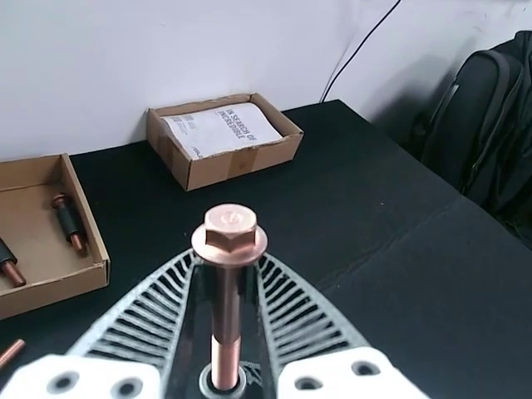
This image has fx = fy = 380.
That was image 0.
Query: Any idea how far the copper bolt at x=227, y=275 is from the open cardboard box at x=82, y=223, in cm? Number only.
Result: 33.0
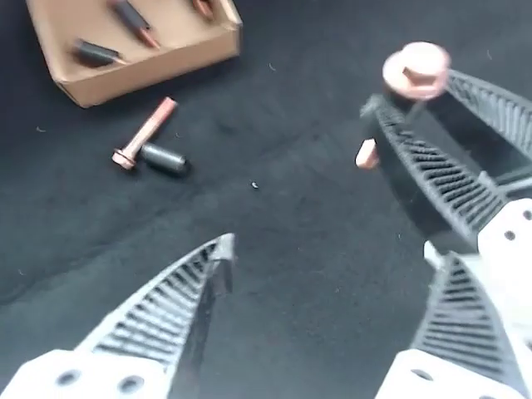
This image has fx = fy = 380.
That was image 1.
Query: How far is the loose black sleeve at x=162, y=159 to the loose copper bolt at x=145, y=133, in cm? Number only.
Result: 2.7
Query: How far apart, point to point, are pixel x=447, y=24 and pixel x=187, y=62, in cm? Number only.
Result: 25.6
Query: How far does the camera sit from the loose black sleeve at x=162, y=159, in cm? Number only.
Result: 32.6
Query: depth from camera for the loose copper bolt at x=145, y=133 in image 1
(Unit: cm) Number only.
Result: 33.0
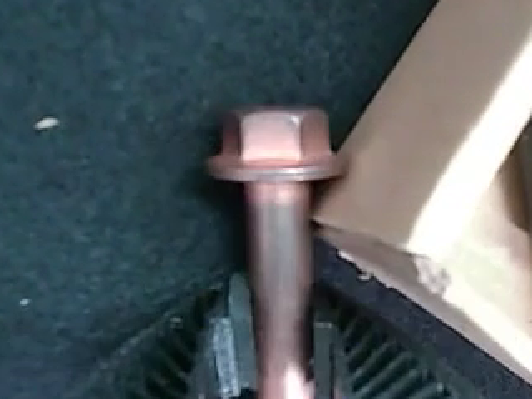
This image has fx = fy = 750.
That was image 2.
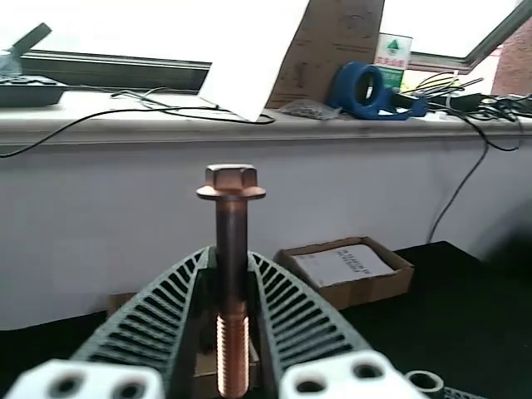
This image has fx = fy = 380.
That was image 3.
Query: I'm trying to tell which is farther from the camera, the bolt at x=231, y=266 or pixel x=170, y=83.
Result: pixel x=170, y=83
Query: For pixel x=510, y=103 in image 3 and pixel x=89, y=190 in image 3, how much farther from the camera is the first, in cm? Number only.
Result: 37.2
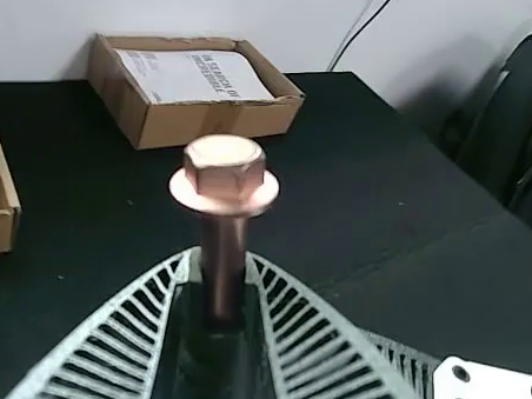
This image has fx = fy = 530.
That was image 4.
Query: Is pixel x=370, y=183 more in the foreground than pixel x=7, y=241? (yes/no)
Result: no
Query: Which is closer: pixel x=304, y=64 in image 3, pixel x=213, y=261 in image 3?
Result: pixel x=213, y=261 in image 3
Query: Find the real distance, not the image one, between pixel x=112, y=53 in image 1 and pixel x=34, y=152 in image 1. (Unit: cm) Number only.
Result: 11.0
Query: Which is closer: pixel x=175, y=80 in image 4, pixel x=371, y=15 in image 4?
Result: pixel x=175, y=80 in image 4
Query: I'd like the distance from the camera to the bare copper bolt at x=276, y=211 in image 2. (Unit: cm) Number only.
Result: 11.6
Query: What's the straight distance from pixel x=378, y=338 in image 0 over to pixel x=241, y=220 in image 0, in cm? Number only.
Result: 34.6
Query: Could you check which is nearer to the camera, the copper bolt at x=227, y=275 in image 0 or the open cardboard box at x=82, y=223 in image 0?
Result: copper bolt
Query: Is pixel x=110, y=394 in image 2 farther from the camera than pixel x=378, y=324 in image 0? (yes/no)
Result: no
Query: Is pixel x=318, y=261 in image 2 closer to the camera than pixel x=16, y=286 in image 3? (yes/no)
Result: yes
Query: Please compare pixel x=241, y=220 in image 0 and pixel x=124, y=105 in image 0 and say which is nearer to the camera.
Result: pixel x=241, y=220 in image 0
